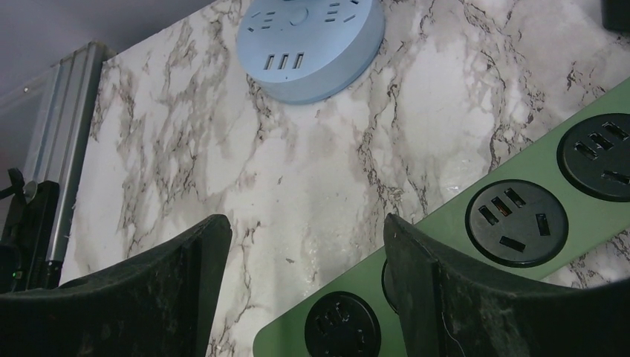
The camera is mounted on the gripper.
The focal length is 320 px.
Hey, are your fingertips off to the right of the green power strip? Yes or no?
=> No
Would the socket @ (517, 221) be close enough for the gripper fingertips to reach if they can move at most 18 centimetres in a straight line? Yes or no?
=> Yes
